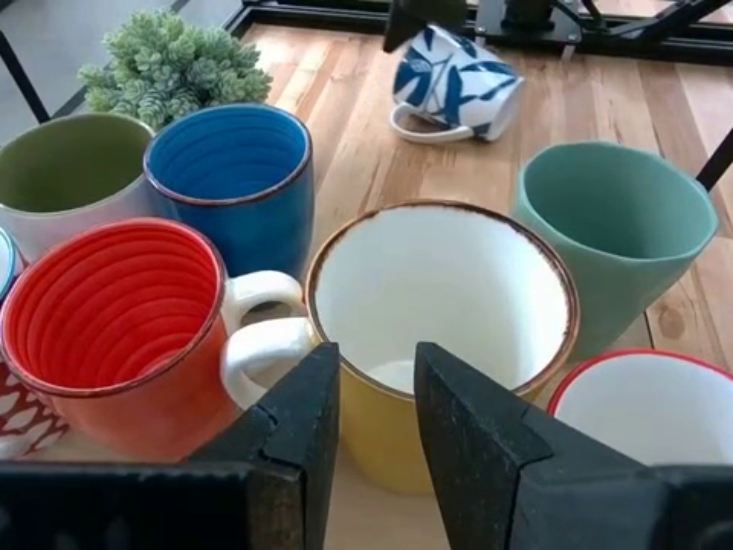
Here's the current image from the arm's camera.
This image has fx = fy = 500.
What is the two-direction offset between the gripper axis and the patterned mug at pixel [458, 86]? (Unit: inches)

right: 3.9, up: 2.7

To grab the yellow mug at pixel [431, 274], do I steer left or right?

right

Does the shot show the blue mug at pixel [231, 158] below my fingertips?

no

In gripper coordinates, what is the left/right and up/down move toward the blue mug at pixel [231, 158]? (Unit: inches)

left: 2.9, up: 0.9

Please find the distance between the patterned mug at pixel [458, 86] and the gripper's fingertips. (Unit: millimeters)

403

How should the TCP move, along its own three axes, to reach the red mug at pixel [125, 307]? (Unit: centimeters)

left: 11.2, down: 3.8, forward: 12.1

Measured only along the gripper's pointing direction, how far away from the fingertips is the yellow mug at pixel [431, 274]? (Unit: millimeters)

101

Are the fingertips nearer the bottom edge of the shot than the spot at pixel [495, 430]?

no

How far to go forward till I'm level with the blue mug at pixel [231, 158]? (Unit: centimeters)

20.0

